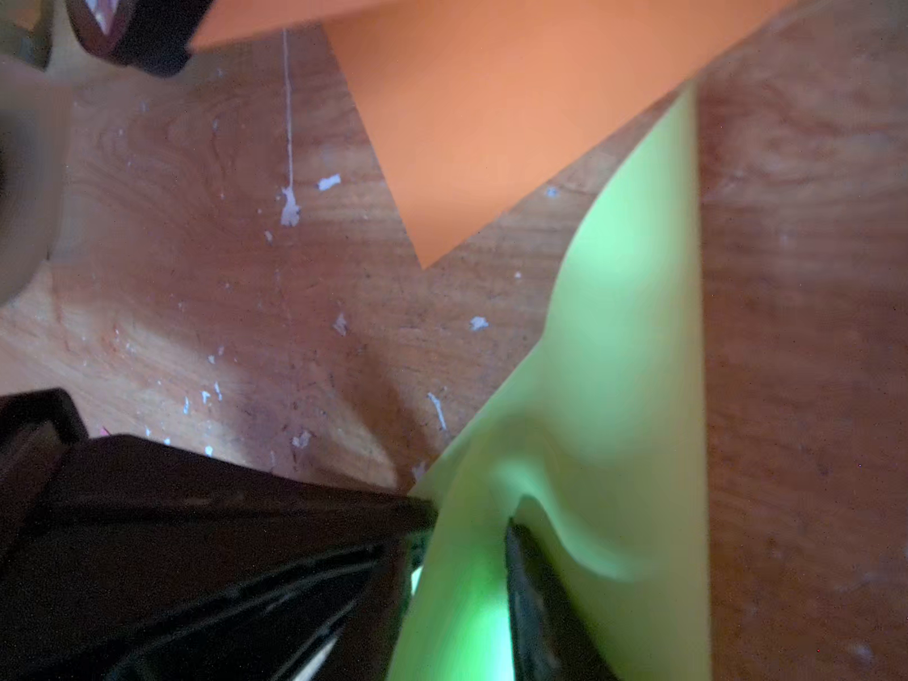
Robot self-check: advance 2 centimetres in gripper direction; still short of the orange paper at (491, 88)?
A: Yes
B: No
A
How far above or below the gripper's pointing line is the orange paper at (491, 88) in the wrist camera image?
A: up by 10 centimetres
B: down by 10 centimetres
A
